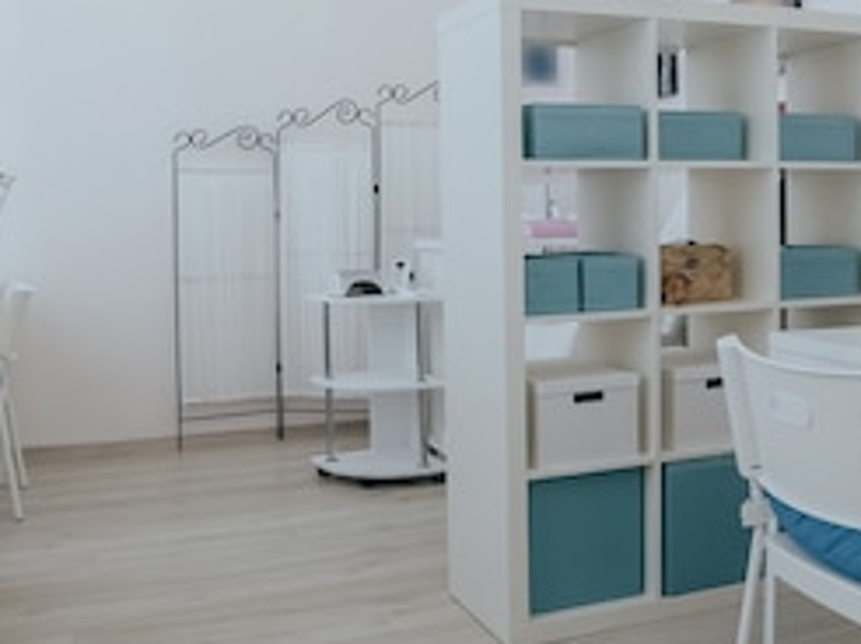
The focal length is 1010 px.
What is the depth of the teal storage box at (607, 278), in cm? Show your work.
Opposite edges: (579, 282), (644, 282)
Actual size ~ 18.8 cm
Size in the image = 644 - 579 = 65 px
Distance = focal length * actual size / size in the image = 1010 * 18.8 / 65 = 292.1 cm
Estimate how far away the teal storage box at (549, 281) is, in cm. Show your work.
Opposite edges: (551, 252), (551, 316)
Actual size ~ 17.9 cm
Size in the image = 316 - 252 = 64 px
Distance = focal length * actual size / size in the image = 1010 * 17.9 / 64 = 282.5 cm
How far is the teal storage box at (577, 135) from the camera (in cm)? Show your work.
Opposite edges: (522, 131), (647, 131)
Actual size ~ 34.9 cm
Size in the image = 647 - 522 = 125 px
Distance = focal length * actual size / size in the image = 1010 * 34.9 / 125 = 282.0 cm
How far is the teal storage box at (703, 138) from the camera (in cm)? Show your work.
Opposite edges: (658, 135), (747, 135)
Actual size ~ 26.4 cm
Size in the image = 747 - 658 = 89 px
Distance = focal length * actual size / size in the image = 1010 * 26.4 / 89 = 299.6 cm
